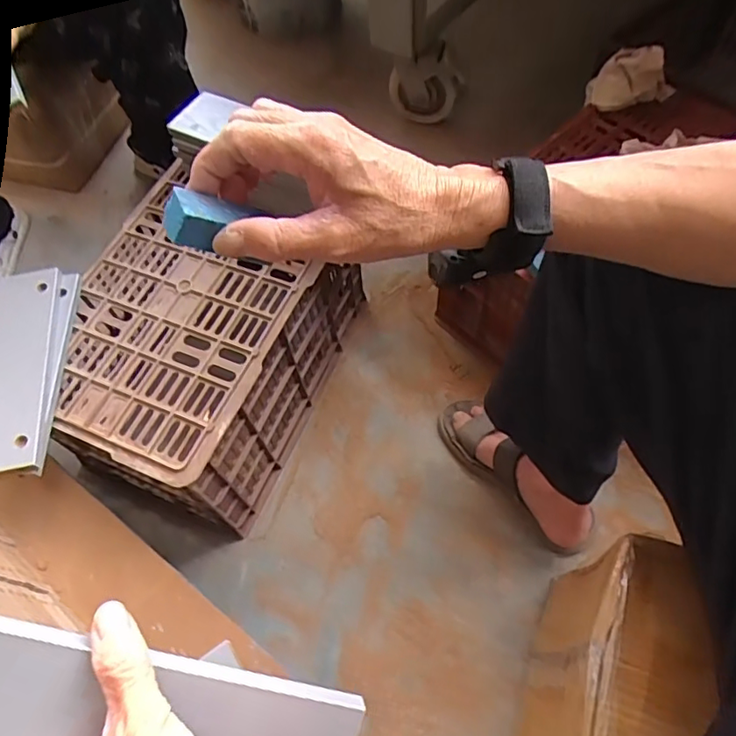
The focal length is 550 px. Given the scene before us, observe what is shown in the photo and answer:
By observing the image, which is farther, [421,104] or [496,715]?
[421,104]

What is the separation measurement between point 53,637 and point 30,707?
0.109ft

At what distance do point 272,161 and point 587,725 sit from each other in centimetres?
48.2

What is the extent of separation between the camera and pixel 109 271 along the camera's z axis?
726mm

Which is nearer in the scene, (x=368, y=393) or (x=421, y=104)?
(x=368, y=393)

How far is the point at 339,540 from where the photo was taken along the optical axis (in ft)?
2.541

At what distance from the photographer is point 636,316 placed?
0.397m

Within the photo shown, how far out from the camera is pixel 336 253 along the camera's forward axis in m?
0.304

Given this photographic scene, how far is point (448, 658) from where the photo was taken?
697 mm

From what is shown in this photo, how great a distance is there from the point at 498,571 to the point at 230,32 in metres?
1.226

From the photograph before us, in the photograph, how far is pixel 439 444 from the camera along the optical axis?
2.727 feet

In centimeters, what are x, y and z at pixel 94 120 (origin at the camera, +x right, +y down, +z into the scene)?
(-50.5, -45.6, 101.8)

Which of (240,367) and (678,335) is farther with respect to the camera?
(240,367)

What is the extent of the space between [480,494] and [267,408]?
12.76 inches

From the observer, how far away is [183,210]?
28.5cm

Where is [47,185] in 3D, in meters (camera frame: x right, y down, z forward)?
(-0.628, -0.358, 1.082)

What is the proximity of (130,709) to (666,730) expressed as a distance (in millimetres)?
422

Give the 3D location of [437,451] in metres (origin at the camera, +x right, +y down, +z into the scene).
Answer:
(0.104, 0.125, 0.826)

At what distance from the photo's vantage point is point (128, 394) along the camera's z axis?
62.9 centimetres

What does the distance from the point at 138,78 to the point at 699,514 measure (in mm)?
920

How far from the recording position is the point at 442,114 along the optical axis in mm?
1052

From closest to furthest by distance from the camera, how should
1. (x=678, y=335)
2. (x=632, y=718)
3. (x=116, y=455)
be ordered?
(x=678, y=335) < (x=632, y=718) < (x=116, y=455)

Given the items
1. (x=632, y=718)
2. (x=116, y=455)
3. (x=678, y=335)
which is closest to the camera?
(x=678, y=335)
